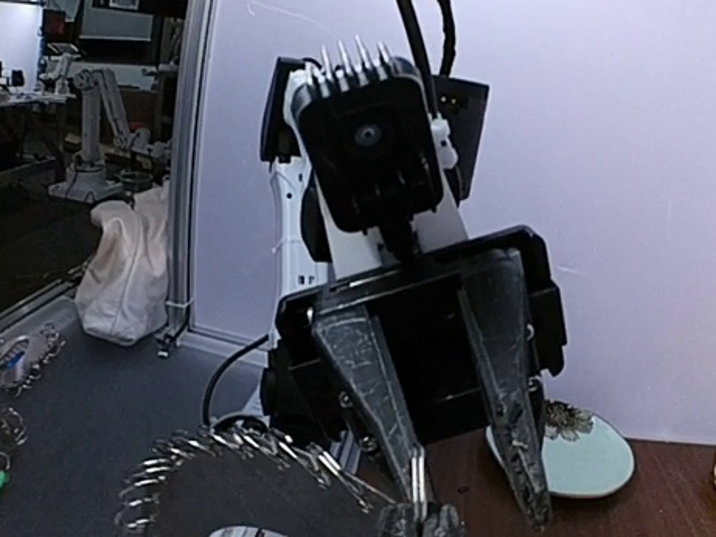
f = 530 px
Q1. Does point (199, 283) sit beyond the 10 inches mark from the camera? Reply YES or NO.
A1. YES.

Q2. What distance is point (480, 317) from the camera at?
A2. 6 inches.

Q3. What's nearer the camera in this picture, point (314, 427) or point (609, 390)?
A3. Point (314, 427).

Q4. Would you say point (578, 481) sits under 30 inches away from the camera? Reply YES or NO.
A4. YES.

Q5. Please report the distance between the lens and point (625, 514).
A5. 20 inches.

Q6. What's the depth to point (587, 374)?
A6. 28 inches.

